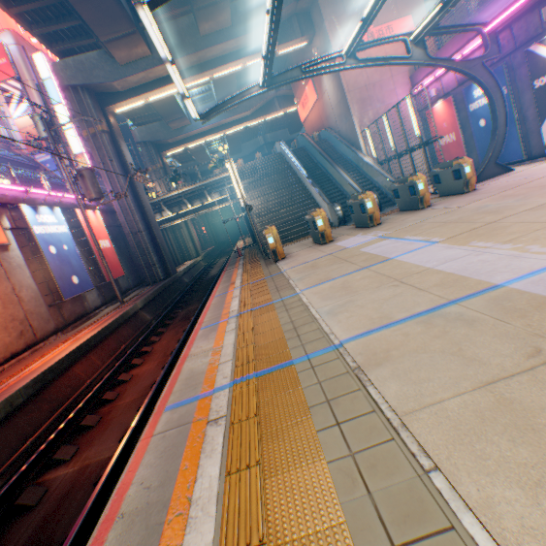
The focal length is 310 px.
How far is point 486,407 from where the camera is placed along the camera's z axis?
2.32 m

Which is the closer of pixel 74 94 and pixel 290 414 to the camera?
pixel 290 414

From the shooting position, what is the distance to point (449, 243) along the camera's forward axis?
6557mm

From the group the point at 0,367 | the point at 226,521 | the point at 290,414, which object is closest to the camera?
the point at 226,521

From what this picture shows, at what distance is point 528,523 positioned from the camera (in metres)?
1.59

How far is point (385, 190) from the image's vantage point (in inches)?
728

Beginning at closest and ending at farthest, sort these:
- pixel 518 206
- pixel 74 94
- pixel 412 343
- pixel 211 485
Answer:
pixel 211 485 → pixel 412 343 → pixel 518 206 → pixel 74 94

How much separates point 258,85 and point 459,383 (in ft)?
43.9

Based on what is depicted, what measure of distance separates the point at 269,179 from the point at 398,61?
10.9 metres

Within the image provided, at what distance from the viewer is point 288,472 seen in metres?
2.37

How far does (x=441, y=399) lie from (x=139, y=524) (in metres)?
2.52

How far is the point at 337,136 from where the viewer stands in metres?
23.3

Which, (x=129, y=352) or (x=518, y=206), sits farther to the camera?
(x=129, y=352)

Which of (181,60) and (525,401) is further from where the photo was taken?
(181,60)

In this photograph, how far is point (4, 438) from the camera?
646cm

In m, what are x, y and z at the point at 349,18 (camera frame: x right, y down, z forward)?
(4.85, -16.18, 19.36)

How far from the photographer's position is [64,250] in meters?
14.2

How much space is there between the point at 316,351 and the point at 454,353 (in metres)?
1.56

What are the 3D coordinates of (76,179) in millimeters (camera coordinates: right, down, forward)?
(-10093, -4794, 15366)

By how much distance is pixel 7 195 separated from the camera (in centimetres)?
1239

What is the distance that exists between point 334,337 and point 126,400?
19.8ft

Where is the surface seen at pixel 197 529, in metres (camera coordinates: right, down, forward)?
(-0.52, 1.75, 2.16)

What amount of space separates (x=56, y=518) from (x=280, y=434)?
4.24 meters
